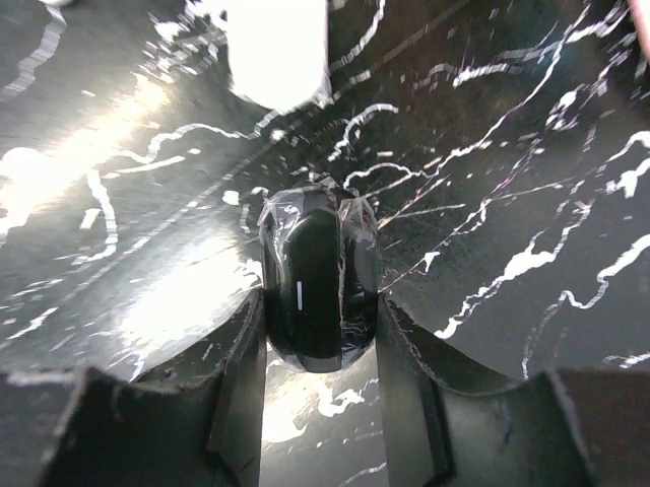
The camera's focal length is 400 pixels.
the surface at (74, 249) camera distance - 0.182 m
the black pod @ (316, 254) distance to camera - 0.124 m
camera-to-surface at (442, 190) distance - 0.198 m
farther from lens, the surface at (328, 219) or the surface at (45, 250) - the surface at (45, 250)
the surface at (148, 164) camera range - 0.180 m
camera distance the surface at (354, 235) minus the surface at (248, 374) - 0.042 m
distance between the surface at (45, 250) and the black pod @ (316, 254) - 0.139 m
